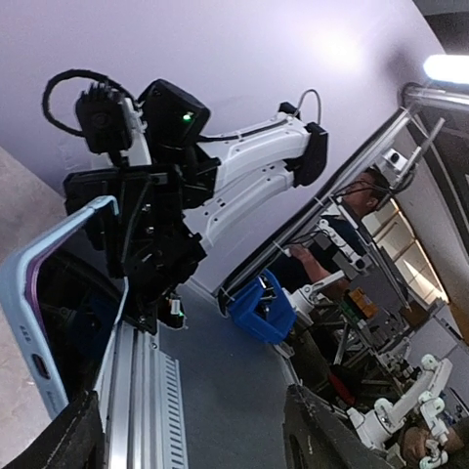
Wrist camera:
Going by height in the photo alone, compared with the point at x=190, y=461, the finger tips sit higher.
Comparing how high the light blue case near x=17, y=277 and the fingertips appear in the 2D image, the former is higher.
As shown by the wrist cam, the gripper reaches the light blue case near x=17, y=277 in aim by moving up.
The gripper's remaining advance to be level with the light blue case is 2.1 centimetres.
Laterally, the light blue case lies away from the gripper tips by 5.5 centimetres left.
